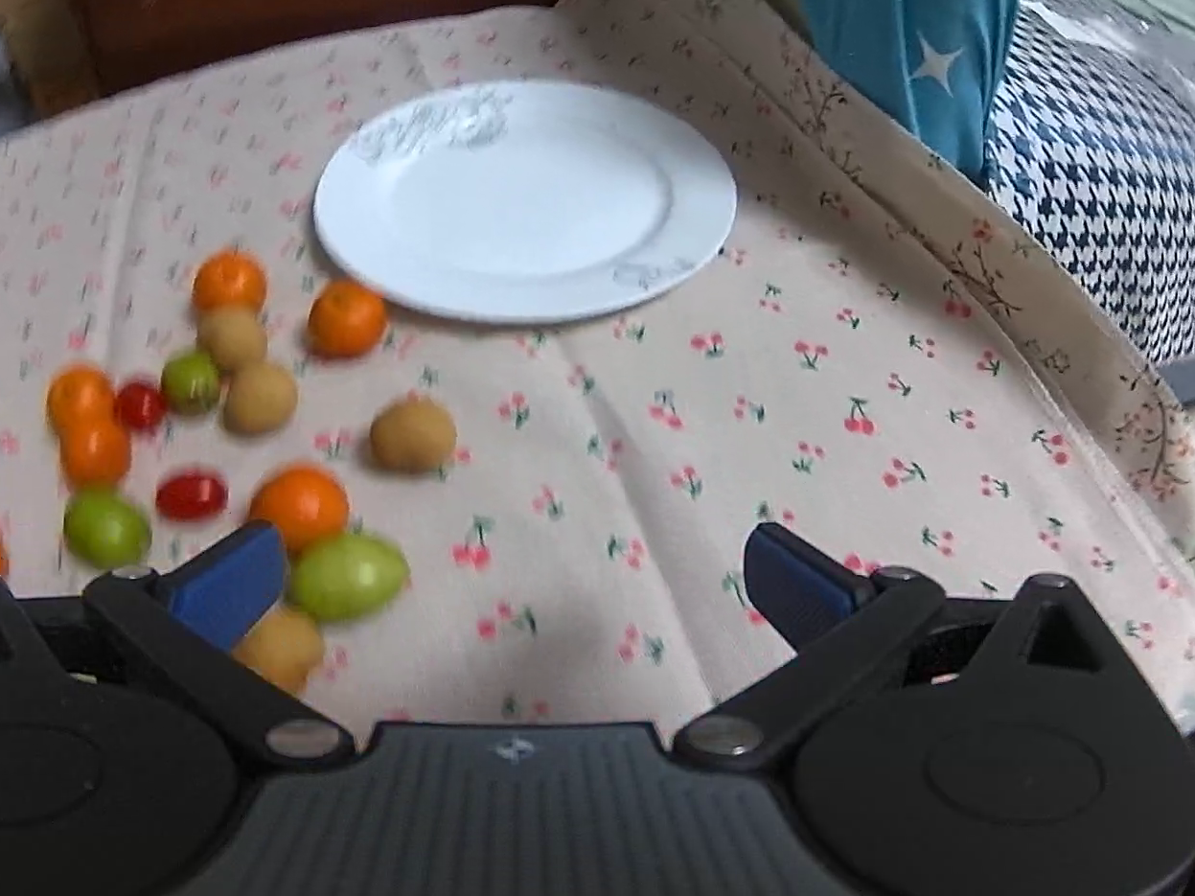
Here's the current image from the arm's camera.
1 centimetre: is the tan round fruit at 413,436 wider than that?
yes

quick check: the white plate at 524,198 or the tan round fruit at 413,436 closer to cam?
Pretty sure it's the tan round fruit.

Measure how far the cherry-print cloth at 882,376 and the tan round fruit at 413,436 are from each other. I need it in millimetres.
My estimate is 185 millimetres.

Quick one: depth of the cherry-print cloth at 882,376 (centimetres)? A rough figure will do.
I'd say 26 centimetres.

